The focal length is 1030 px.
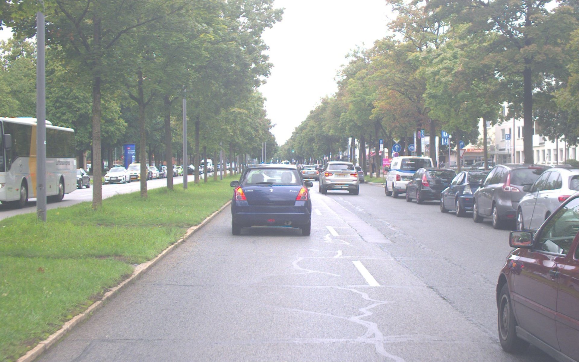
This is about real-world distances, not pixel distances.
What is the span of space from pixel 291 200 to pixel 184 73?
42.8ft

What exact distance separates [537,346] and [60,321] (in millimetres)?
4123

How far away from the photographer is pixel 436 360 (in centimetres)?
806

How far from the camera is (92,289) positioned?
10.9 meters

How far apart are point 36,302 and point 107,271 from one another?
288cm

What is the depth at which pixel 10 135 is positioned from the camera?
115 feet

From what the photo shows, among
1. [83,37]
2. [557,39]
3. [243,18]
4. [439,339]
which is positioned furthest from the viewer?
[243,18]

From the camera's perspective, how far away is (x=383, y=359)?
323 inches

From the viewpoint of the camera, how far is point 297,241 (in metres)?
20.3

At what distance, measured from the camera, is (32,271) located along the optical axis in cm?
1199

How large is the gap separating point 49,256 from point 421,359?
788 cm

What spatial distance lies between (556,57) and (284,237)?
1617 centimetres

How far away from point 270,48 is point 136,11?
17.4 meters

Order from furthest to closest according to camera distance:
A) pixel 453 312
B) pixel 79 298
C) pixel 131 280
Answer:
pixel 131 280, pixel 453 312, pixel 79 298

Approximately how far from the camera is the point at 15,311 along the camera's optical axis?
9.07 metres

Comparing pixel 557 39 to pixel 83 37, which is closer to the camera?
pixel 83 37

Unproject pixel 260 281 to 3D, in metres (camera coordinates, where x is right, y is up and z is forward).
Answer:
(-0.36, -1.34, 13.37)

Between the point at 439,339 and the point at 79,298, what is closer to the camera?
the point at 439,339

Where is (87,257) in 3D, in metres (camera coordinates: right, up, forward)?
(-2.83, -1.12, 14.57)

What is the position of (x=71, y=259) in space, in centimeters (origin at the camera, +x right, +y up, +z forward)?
(-305, -116, 1462)

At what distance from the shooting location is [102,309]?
33.7ft

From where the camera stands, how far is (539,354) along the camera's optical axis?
742 cm

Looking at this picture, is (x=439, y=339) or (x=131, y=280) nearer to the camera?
(x=439, y=339)
